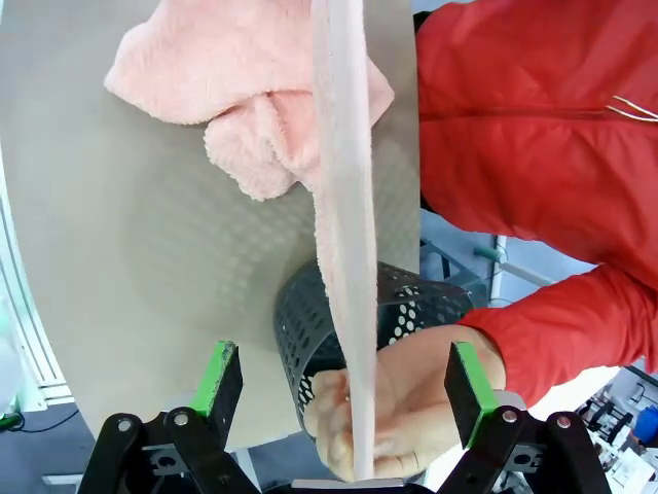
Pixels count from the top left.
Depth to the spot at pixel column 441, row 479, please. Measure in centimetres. 89.8 cm
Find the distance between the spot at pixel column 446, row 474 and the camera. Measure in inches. 35.4 in
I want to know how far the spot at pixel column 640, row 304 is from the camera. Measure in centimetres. 30.3 cm
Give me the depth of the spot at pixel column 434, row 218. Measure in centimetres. 170.6 cm
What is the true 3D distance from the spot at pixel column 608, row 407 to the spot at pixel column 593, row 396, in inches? 10.6 in
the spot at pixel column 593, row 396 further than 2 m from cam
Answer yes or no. yes
